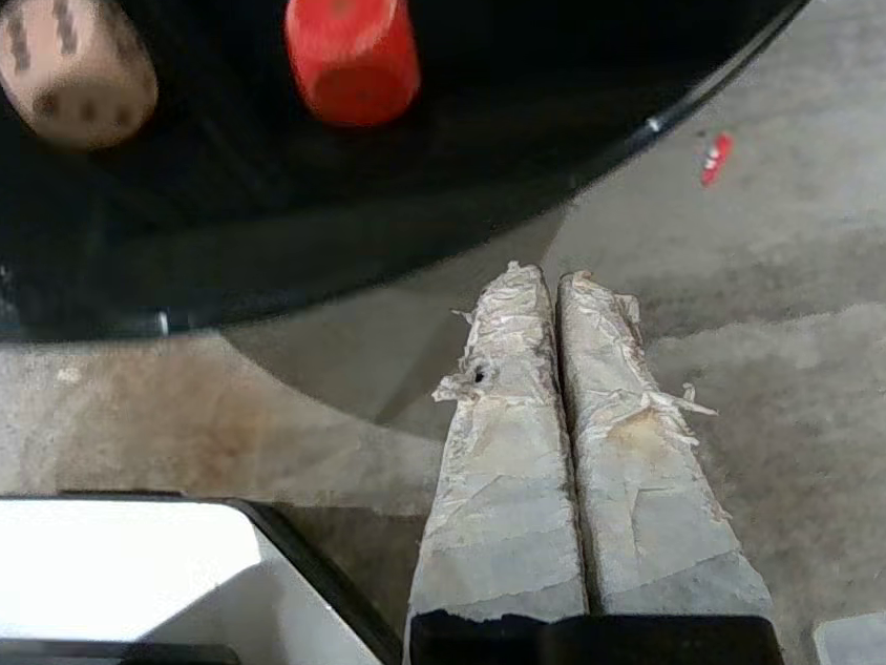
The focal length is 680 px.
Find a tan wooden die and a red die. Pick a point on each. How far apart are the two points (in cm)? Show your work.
Tan wooden die: pixel (74, 65), depth ≈ 28.6 cm
Red die: pixel (353, 40), depth ≈ 27.7 cm
Difference across the image ≈ 12.1 cm
Depth difference = 28.6 − 27.7 = 0.9 cm
Straight-line distance = √(difference across the image² + depth difference²) = √(12.1² + 0.9²) = 12.1 cm
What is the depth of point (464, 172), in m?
0.304
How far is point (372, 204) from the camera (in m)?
0.303
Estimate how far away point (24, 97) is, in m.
0.293
